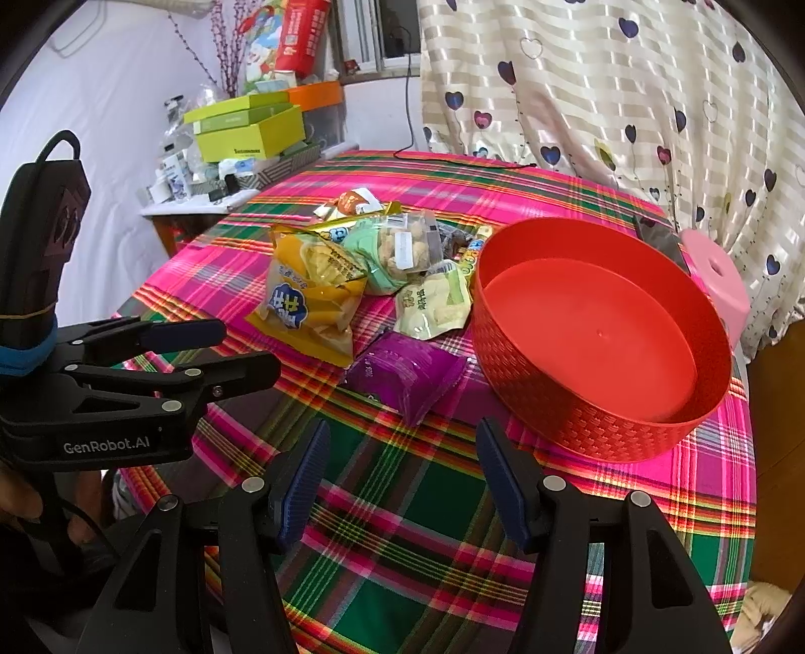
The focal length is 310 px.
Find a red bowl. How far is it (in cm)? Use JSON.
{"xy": [599, 343], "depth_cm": 20.5}
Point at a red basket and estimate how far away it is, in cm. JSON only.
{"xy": [549, 407], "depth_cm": 14.4}
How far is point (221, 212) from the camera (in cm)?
54.4
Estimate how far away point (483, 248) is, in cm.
21.1
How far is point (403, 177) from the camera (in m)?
0.484
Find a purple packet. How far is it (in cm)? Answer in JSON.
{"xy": [406, 373], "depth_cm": 17.1}
